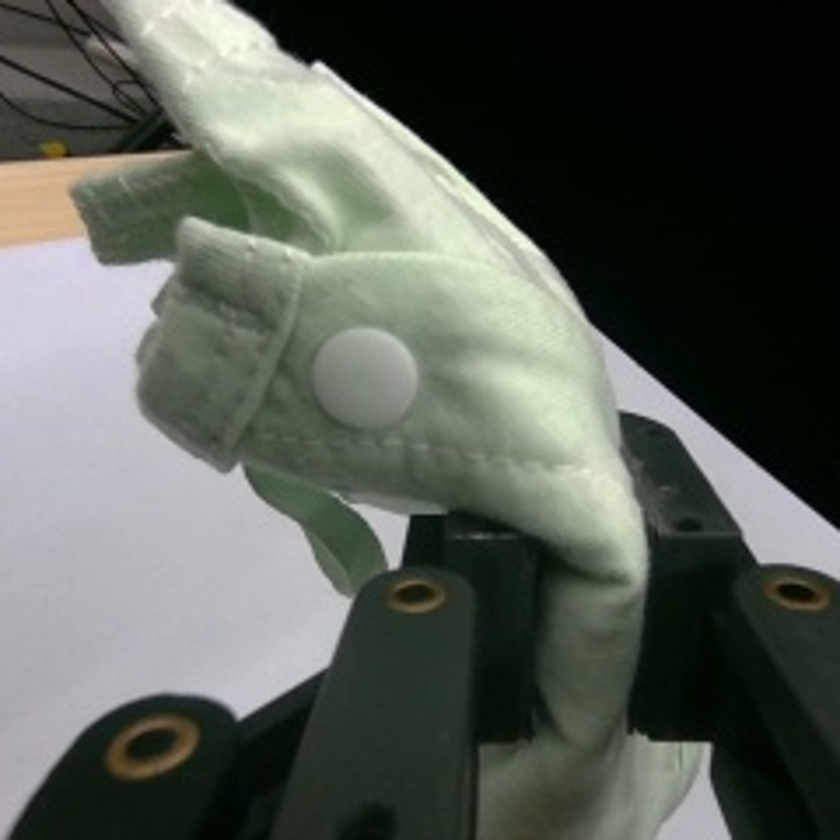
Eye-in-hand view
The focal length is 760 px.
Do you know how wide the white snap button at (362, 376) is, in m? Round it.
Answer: Approximately 0.01 meters.
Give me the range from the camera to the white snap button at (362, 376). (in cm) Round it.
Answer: Approximately 8 centimeters.
